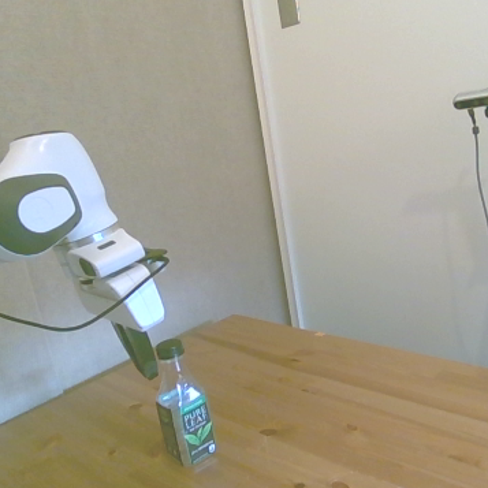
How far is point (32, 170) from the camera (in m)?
0.60
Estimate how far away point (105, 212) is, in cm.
67.9
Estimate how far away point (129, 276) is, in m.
0.64
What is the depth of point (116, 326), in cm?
73.8
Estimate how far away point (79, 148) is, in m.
0.66
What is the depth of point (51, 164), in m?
0.62
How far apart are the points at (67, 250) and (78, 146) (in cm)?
12.8
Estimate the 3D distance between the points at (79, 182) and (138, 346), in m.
0.23
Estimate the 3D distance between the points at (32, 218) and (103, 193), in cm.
11.9
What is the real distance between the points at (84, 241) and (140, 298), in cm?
10.0
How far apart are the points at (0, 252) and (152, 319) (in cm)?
17.9
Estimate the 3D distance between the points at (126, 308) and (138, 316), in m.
0.02
